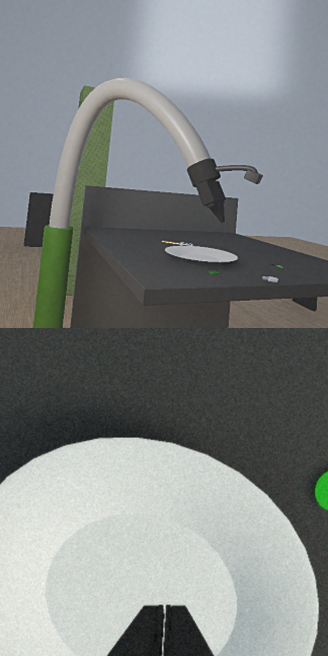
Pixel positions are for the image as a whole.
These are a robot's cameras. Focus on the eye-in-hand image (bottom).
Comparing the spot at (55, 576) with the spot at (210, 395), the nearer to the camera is the spot at (210, 395).
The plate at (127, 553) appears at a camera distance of 22.7cm.
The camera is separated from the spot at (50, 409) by 21.7cm.
